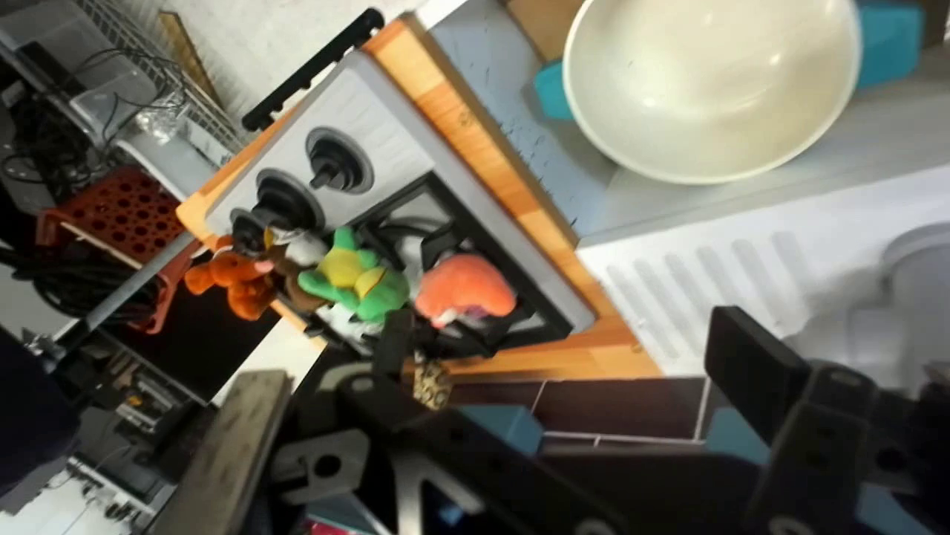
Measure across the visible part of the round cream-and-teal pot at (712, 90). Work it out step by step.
Physical span: about 14.5 cm
Edge pixels: (537, 92), (853, 92)
Apparent span = 853 - 537 = 316 px
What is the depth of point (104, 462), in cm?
333.1
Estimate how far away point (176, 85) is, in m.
1.20
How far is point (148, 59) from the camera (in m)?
1.19
